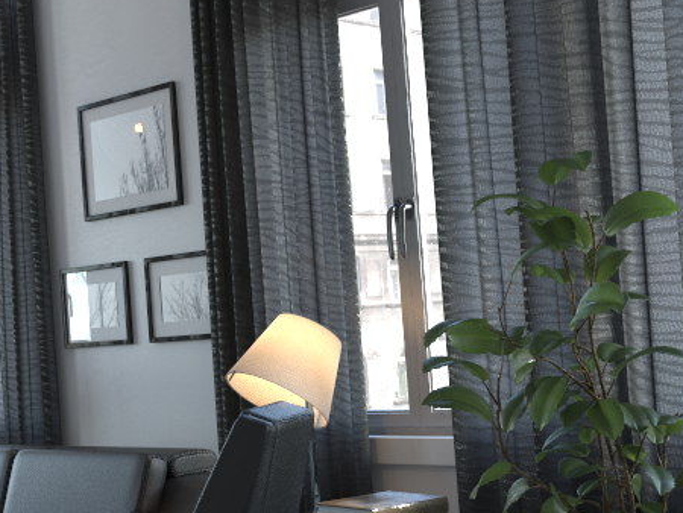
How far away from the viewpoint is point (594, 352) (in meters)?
3.22

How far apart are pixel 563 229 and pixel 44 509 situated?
2116 millimetres

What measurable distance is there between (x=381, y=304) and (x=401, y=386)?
277mm

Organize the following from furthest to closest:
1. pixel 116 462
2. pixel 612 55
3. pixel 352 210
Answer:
pixel 352 210
pixel 116 462
pixel 612 55

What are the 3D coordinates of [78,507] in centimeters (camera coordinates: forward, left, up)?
(427, 85, -81)

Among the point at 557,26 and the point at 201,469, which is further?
the point at 201,469

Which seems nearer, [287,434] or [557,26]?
[287,434]

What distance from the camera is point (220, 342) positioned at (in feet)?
15.3

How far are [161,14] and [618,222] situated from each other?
2416mm

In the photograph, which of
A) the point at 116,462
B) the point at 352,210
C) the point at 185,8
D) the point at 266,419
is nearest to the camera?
the point at 266,419

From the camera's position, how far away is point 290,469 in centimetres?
289

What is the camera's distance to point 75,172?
5432 millimetres

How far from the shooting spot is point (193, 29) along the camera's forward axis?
15.8 feet

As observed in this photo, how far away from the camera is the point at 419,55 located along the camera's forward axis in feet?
14.2

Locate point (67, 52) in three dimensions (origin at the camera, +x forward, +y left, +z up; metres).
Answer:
(5.46, 1.12, 0.84)

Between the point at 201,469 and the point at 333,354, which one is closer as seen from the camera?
the point at 333,354

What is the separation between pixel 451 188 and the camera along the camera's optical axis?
4.04m

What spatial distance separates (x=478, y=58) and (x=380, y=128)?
1.89 ft

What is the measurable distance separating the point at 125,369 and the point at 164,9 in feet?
4.60

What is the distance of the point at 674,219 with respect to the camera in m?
3.58

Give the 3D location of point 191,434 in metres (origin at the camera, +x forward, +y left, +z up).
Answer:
(4.99, 0.56, -0.67)

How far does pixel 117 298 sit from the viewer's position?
5240 mm

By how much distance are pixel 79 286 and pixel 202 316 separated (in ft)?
2.44
